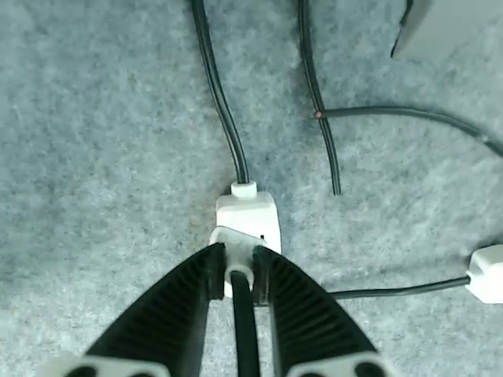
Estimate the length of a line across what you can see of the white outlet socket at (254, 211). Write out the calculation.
True size ≈ 3.0 cm
Edges: (220, 197), (278, 222)
Apparent size = sqrt((278 - 220)^2 + (222 - 197)^2) = 63 px
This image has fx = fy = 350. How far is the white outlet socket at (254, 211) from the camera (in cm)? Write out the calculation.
Depth = focal length * true size / apparent size = 350 * 3.0 / 63 = 16.7 cm
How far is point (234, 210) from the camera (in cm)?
15.8
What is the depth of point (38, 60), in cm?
14.0
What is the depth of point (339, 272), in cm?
20.0
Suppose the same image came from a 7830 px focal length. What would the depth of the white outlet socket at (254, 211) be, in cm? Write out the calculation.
Depth = focal length * true size / apparent size = 7830 * 3.0 / 63 = 372.9 cm
